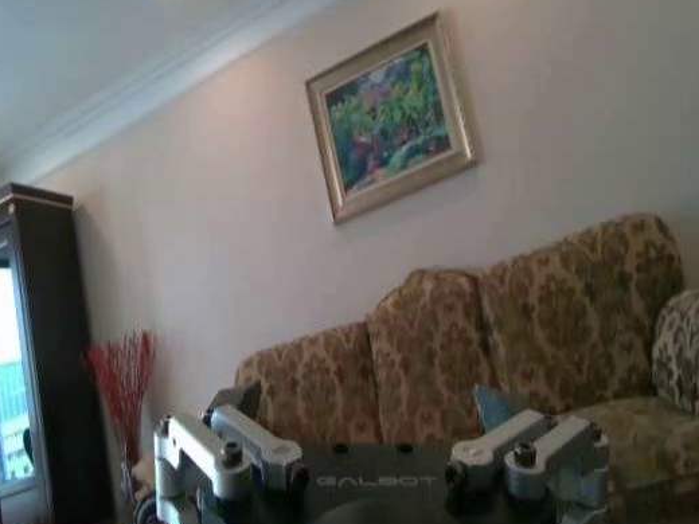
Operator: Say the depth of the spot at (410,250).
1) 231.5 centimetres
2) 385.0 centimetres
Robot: 1) 231.5 centimetres
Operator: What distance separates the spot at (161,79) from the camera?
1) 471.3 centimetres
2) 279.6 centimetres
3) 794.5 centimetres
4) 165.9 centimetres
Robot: 2) 279.6 centimetres
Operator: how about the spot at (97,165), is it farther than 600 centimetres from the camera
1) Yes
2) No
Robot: 2) No
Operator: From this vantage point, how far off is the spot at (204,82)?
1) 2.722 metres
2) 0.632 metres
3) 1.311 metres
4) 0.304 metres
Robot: 1) 2.722 metres
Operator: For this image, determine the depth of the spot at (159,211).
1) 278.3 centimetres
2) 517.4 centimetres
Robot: 1) 278.3 centimetres
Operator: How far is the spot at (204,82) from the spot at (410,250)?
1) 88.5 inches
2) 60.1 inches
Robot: 2) 60.1 inches
